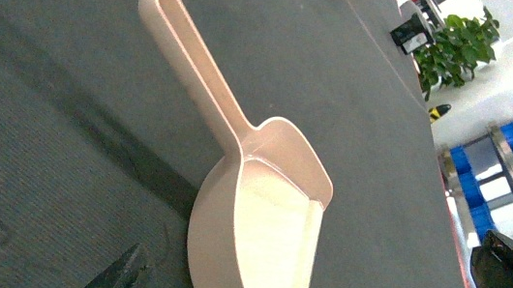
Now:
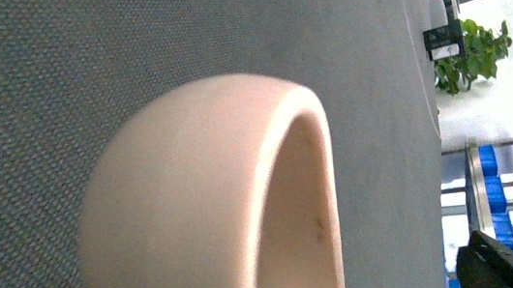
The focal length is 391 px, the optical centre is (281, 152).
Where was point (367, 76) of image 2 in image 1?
[310, 57]
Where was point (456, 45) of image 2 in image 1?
[422, 34]
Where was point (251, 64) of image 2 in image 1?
hidden
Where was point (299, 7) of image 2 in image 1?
[234, 16]
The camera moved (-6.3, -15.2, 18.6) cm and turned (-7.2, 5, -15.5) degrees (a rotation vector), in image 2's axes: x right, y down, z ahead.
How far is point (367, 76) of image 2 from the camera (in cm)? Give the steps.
Match in image 1: (310, 57)
Lens distortion: small
With the camera's turn undone = (310, 57) rotated by (7.2, -5, 15.5) degrees = (309, 11)
Disparity in y = 11 - 76 = -65 px
Pixels from centre = 11 - 152 = -141 px
Depth = (focal length · move down - pixels from centre · move ahead) / disparity = (391 · (-15.2) - (-141) · 18.6) / (-65) = (-5943.2 - (-2622.6)) / (-65) = -3320.6 / (-65) = 51.1 cm
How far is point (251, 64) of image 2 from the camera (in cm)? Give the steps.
Match in image 1: hidden, so can't triangulate
Depth by eye ≈ 22.1 cm
